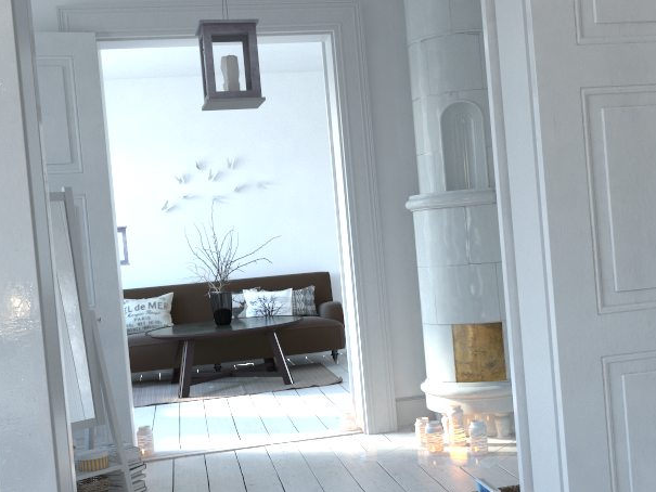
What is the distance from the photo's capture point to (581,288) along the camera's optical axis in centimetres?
250

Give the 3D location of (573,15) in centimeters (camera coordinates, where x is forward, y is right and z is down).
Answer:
(250, 65, -61)

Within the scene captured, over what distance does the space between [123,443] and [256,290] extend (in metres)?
4.46

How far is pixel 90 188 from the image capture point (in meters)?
5.25

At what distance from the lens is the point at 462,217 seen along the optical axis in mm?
5065

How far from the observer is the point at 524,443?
9.34 feet

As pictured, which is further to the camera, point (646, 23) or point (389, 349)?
point (389, 349)

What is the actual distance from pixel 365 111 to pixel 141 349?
3726 millimetres

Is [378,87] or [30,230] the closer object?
[30,230]

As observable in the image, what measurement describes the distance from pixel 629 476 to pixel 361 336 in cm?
307

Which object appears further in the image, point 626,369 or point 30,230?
point 626,369

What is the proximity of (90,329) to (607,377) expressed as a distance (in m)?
2.84

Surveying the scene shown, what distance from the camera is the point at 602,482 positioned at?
98.7 inches

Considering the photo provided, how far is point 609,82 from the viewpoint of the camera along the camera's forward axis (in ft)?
8.26

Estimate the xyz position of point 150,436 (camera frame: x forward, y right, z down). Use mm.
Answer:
(5478, -991, 1067)

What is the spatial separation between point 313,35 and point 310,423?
7.80 ft

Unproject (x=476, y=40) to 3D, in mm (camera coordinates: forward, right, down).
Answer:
(5097, 793, -1096)

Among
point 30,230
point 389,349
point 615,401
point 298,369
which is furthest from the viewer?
point 298,369

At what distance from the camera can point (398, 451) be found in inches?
198

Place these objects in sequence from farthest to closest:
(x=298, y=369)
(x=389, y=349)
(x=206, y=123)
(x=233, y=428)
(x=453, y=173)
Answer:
1. (x=206, y=123)
2. (x=298, y=369)
3. (x=233, y=428)
4. (x=389, y=349)
5. (x=453, y=173)

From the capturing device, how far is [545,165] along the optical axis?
2.49 m

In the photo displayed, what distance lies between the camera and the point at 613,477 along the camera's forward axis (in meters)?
2.51

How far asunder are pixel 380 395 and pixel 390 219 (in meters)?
1.02
